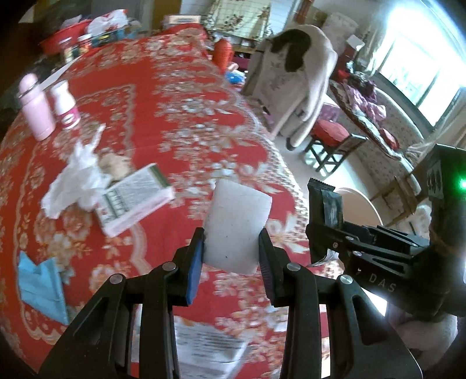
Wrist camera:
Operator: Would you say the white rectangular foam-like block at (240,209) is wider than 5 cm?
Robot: no
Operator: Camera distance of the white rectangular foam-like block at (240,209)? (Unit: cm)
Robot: 11.1 cm
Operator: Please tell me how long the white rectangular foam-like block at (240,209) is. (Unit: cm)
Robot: 5.5 cm
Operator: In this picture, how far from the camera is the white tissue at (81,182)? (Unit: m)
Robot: 0.155 m
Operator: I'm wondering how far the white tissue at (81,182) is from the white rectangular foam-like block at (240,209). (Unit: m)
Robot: 0.186 m
